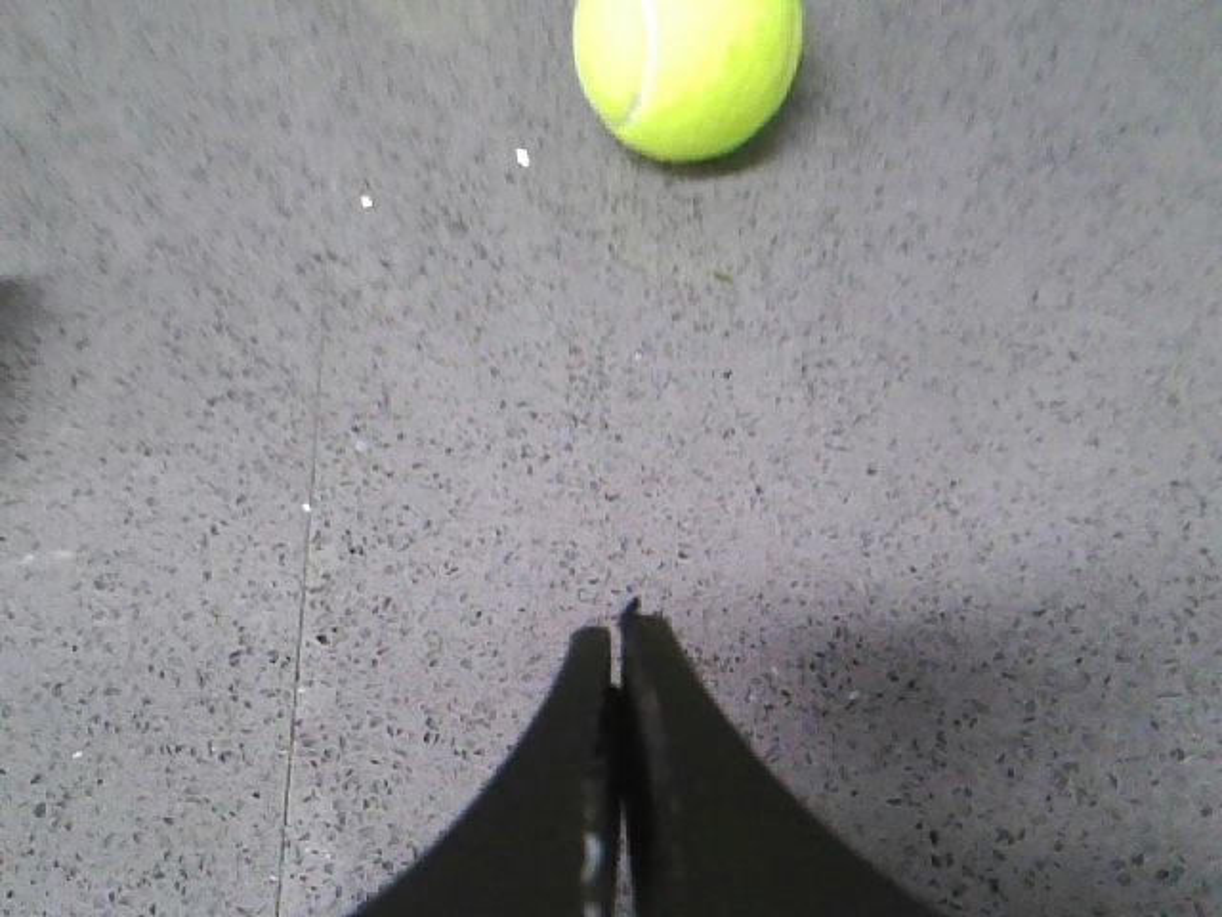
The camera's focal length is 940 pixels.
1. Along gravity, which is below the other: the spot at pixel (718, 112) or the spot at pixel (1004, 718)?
The spot at pixel (1004, 718)
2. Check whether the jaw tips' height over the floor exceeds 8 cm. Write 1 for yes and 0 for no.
1
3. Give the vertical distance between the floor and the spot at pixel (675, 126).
3.2 cm
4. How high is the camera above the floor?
23.7 cm
